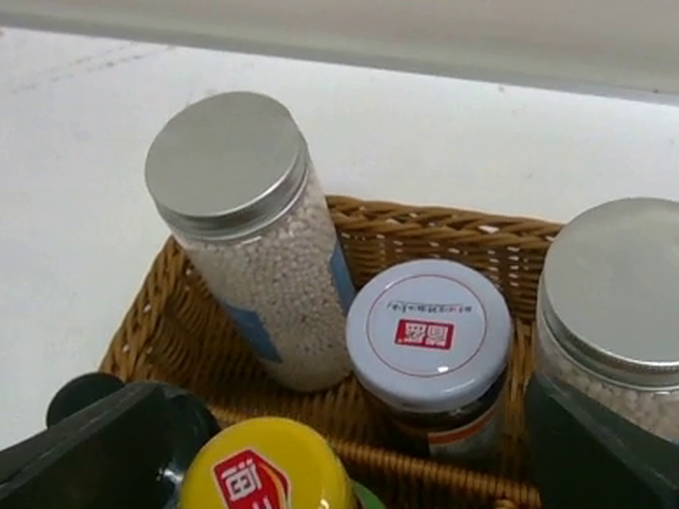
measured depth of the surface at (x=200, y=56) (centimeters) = 55.4
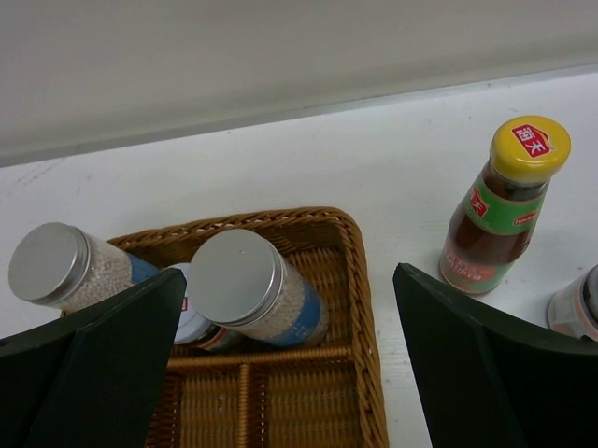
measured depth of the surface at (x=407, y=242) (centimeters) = 36.2
